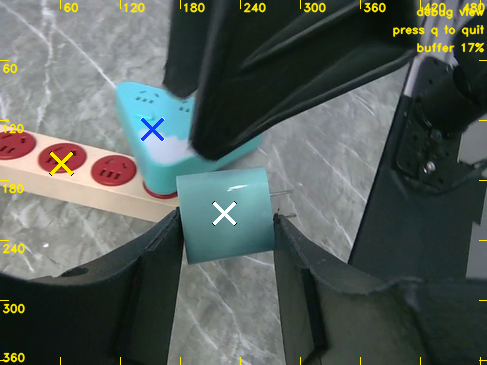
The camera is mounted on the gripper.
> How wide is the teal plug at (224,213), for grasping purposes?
4.1 cm
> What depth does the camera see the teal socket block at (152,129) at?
25.0 cm
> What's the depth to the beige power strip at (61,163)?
24.6 cm
